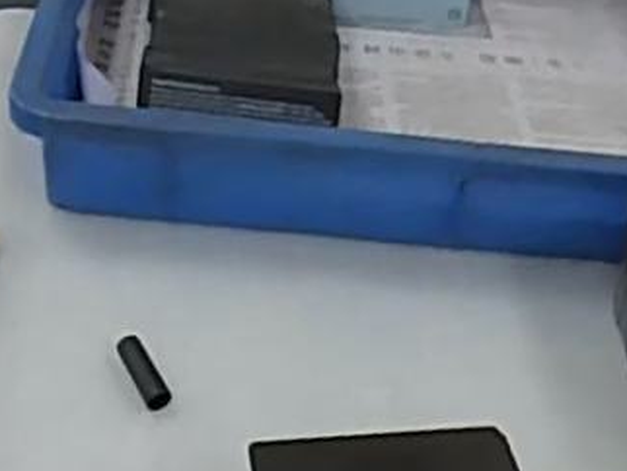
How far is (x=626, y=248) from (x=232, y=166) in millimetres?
163

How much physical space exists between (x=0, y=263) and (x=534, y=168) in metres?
0.217

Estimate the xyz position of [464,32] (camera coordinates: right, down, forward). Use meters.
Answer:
(0.083, -0.112, 0.622)

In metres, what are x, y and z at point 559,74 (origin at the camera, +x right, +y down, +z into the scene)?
(0.129, -0.085, 0.601)

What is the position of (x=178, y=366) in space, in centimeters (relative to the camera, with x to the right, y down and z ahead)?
(-5.1, 4.9, 42.6)

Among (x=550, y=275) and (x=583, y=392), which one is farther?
(x=550, y=275)

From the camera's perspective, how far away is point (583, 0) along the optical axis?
0.659 m

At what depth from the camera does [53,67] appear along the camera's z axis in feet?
1.587

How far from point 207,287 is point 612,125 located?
234mm

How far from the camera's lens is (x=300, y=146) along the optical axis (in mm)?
455

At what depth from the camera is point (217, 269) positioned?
47.0 centimetres

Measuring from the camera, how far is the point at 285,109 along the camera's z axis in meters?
0.487

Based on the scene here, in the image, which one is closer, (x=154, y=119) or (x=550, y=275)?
(x=154, y=119)

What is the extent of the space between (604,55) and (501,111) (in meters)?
0.087

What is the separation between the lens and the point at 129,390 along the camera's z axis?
1.358 ft

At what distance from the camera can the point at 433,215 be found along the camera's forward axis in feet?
1.585

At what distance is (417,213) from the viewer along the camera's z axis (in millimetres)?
484

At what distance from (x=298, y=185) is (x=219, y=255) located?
0.148 feet

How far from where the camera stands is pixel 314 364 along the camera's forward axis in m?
0.440

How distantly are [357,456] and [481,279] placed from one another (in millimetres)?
146
